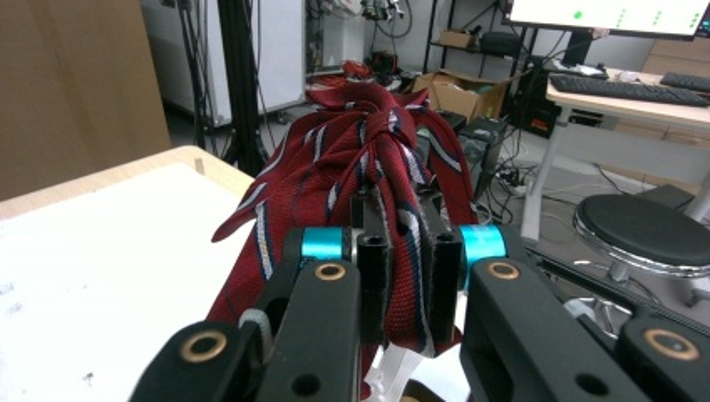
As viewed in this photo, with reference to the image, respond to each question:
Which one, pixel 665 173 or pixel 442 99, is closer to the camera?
pixel 665 173

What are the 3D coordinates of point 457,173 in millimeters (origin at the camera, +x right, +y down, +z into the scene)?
(45, -12, 160)

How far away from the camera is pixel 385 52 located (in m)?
3.10

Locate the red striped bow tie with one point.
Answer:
(352, 158)

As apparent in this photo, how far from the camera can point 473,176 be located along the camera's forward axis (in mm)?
1639

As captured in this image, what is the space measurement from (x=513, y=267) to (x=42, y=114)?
6.577ft

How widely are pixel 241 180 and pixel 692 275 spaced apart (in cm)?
99.8

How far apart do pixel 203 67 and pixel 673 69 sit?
2.10m

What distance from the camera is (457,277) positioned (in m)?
0.08

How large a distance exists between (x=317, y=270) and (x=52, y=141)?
6.608ft

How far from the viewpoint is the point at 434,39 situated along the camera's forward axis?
3001 mm

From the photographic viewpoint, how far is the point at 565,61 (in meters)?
1.42

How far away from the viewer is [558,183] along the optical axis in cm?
196.2

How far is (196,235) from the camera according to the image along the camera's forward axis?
1.508 feet

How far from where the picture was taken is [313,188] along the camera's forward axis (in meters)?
0.13

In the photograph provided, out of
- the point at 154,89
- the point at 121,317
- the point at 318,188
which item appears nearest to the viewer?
the point at 318,188

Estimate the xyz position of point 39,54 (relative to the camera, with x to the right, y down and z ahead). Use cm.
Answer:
(-124.7, -57.6, 142.9)

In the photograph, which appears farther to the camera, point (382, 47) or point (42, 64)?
point (382, 47)
